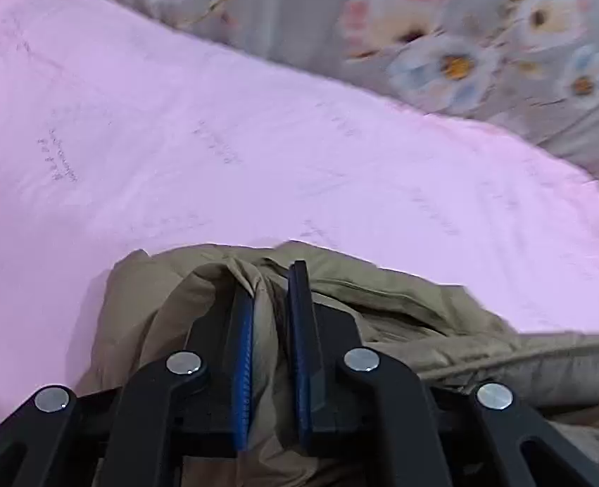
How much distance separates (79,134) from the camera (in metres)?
0.448

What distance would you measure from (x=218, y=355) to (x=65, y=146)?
44.1 cm

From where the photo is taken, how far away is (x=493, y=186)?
2.492ft

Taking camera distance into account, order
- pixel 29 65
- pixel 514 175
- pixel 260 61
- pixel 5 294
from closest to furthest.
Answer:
pixel 5 294 < pixel 29 65 < pixel 260 61 < pixel 514 175

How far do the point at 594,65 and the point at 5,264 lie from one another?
102.7 cm

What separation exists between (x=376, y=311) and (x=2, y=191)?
38.3 cm

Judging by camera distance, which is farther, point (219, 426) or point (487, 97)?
point (487, 97)

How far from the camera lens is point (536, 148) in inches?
34.60

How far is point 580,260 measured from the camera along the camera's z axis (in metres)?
0.706

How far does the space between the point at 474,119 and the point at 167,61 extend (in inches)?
25.22

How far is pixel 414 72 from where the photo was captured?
763 millimetres

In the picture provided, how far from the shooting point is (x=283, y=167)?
0.577 metres

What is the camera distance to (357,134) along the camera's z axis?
0.691m

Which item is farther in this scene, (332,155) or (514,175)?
(514,175)

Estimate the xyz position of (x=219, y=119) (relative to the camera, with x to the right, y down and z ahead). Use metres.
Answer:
(-0.113, -0.175, 0.587)

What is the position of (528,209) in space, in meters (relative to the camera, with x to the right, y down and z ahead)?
(0.447, -0.049, 0.755)

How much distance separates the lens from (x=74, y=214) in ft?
1.231

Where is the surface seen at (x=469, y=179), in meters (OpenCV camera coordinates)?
(0.313, -0.108, 0.744)

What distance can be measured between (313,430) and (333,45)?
0.757 metres

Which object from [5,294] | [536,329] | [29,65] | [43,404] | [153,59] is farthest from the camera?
[153,59]

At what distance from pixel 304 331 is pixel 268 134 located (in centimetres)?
54.8

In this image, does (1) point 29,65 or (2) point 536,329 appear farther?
(2) point 536,329

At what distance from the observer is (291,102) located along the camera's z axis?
2.215ft
